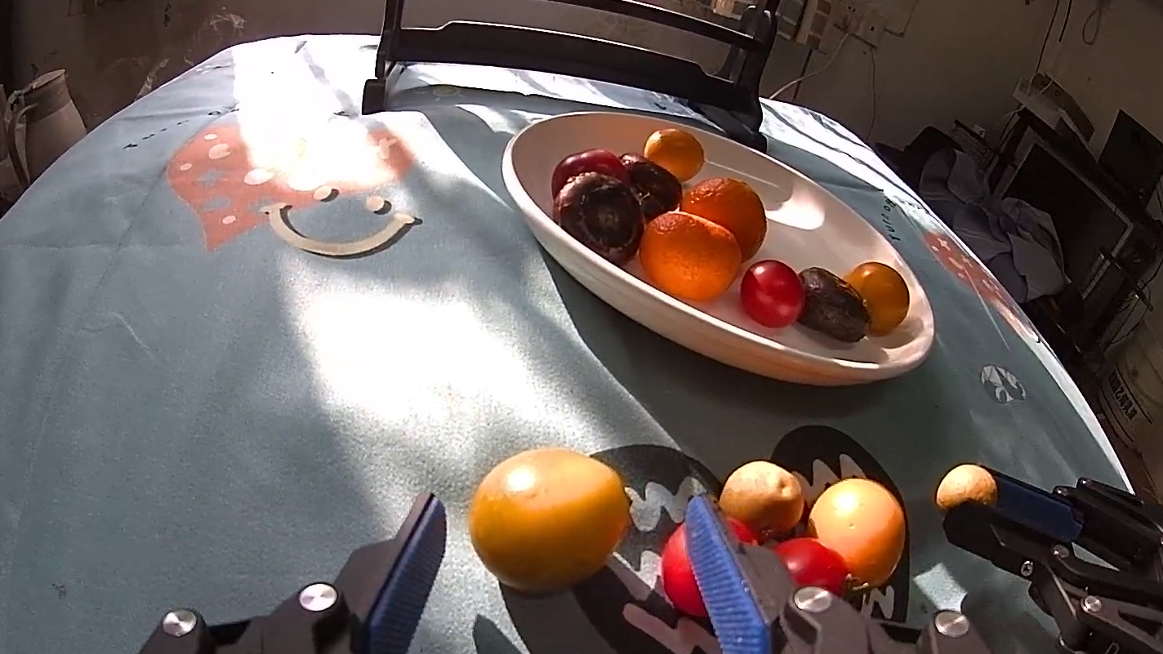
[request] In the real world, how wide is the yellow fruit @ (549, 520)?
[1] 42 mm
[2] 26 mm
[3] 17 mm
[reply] [1] 42 mm
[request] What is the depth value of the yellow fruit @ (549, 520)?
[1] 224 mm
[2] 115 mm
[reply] [2] 115 mm
